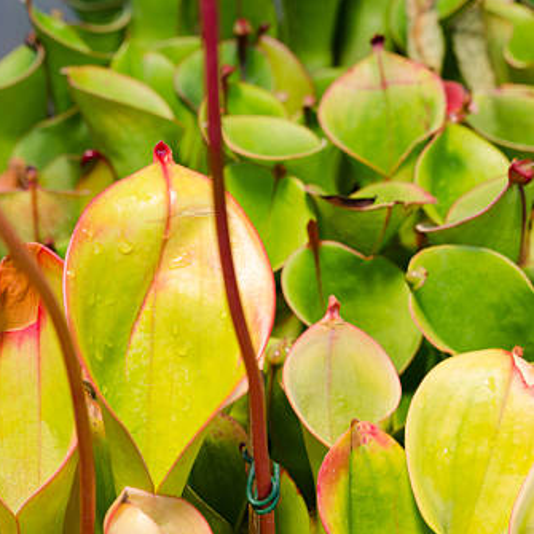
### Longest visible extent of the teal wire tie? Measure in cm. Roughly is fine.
2 centimetres

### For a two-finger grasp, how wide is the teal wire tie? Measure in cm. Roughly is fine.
1 centimetre

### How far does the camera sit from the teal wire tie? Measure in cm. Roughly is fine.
44 centimetres

